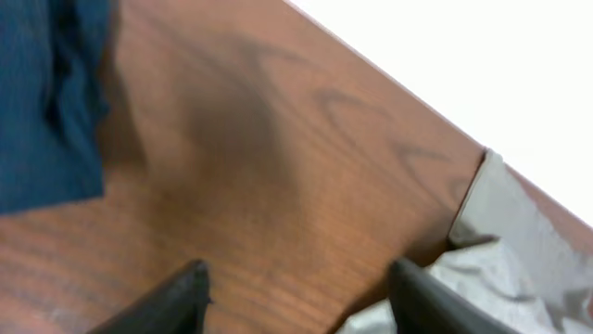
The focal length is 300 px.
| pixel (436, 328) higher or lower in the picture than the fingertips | lower |
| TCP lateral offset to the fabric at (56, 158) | 10 cm left |
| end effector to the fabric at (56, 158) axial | 4 cm |
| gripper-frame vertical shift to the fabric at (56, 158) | 2 cm up |
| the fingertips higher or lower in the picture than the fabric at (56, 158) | lower |
